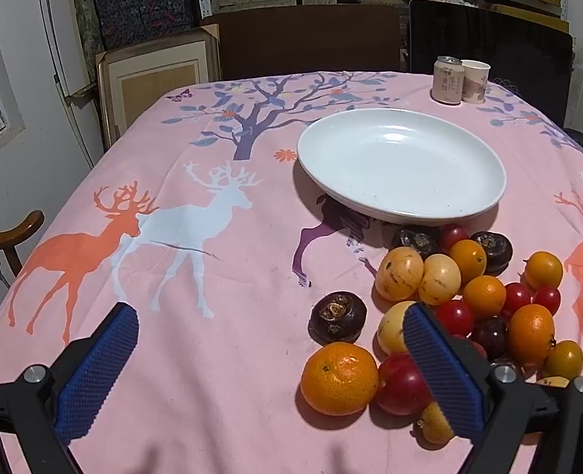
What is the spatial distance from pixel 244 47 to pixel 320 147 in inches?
45.51

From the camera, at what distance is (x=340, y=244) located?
30.1cm

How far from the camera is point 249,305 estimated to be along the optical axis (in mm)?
254

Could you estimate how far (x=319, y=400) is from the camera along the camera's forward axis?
0.17 metres

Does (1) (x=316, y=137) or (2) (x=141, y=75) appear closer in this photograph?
(1) (x=316, y=137)

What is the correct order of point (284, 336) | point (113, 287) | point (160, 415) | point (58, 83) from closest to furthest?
point (160, 415)
point (284, 336)
point (113, 287)
point (58, 83)

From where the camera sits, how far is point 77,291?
253mm

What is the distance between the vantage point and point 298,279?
273mm

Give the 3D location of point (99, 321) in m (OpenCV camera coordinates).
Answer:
(-0.161, 0.075, 0.233)

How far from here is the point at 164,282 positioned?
269mm

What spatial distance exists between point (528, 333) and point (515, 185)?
0.26 meters

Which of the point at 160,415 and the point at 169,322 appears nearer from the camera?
the point at 160,415

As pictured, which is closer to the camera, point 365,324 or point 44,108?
point 365,324

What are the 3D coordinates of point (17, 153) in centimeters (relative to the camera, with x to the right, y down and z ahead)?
(-110.3, -31.9, 92.6)

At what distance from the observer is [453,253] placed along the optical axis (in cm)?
24.4

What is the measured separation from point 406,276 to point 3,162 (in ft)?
4.55

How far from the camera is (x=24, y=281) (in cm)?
25.6

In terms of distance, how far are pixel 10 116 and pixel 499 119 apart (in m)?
1.60

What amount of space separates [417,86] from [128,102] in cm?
132.6

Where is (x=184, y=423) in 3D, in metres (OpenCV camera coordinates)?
(-0.068, 0.123, 0.178)

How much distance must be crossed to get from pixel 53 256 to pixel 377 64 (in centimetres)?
145.0

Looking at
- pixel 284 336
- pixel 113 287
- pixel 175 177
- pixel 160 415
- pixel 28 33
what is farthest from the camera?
pixel 28 33

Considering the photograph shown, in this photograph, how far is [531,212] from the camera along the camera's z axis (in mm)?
310
